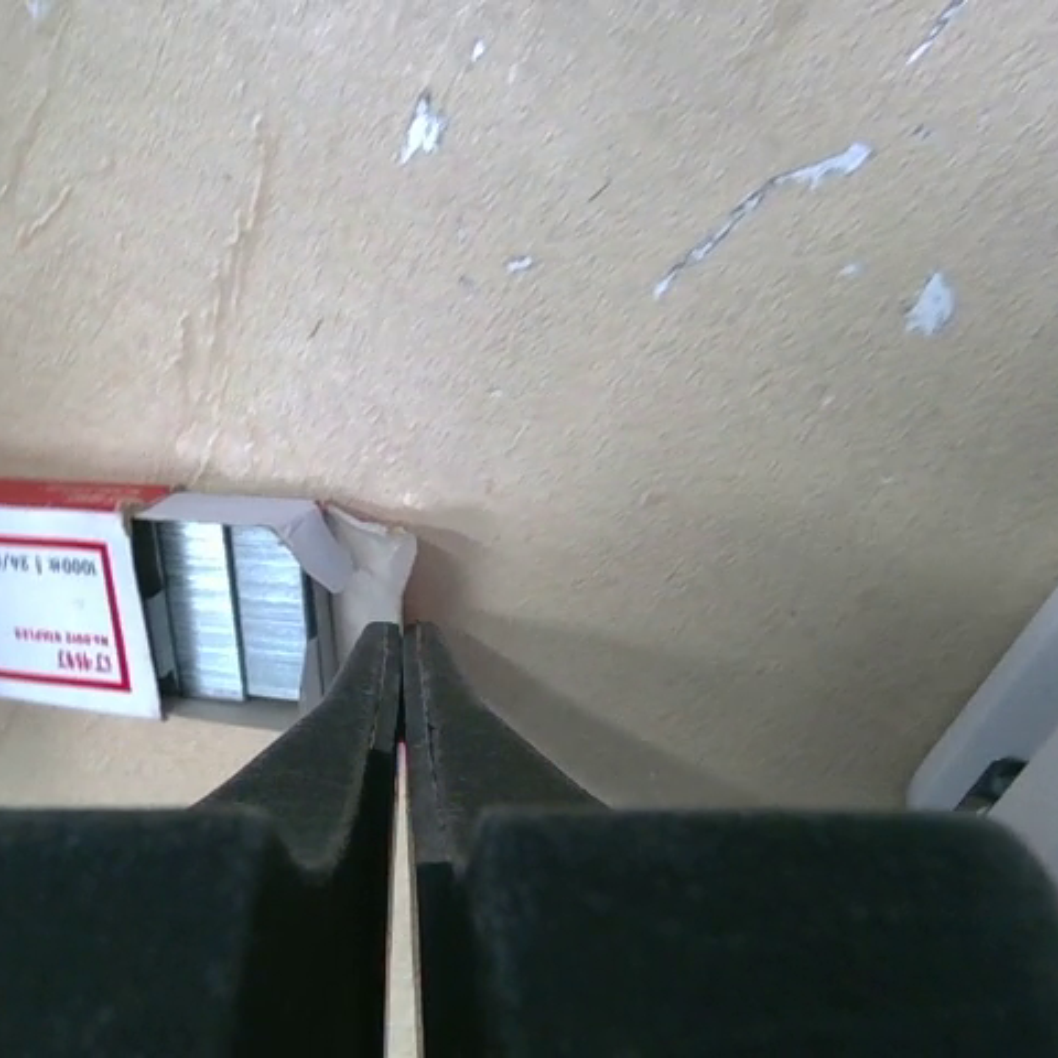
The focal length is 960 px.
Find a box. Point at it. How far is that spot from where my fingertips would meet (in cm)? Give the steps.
Where the fingertips would meet: at (402, 642), depth ~ 15.0 cm
Box: at (20, 589), depth ~ 16.0 cm
Ahead = object depth - fingertip depth = 16.0 - 15.0 = 1.0 cm
Right of the fingertips ~ -6.4 cm
Down from the fingertips ~ -0.8 cm
Total distance = sqrt(ahead**2 + right**2 + down**2) = sqrt(1.0**2 + (-6.4)**2 + (-0.8)**2) = 6.5 cm
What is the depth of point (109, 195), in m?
0.150
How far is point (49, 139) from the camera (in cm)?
15.1
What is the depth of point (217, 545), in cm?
15.3
